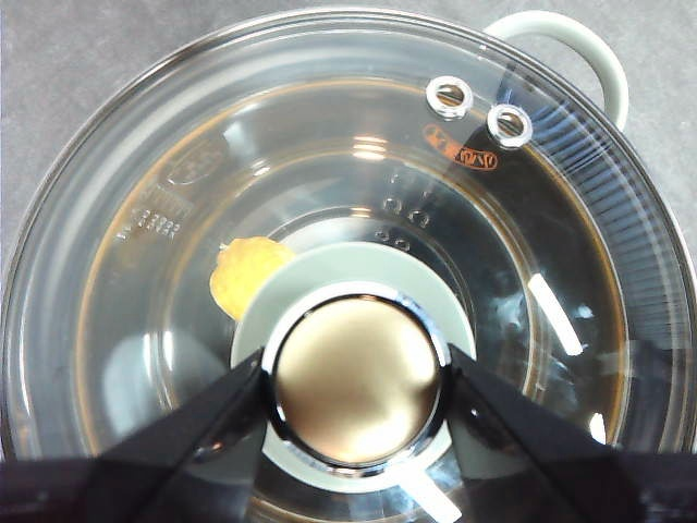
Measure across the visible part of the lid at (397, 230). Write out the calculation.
True size ≈ 21.9 cm
Edges: (23, 235), (674, 227)
Size in the image = √((674 - 23)² + (235 - 227)²) = 651 px
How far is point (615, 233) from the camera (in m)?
0.186
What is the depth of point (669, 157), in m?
0.322
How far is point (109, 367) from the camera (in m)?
0.183
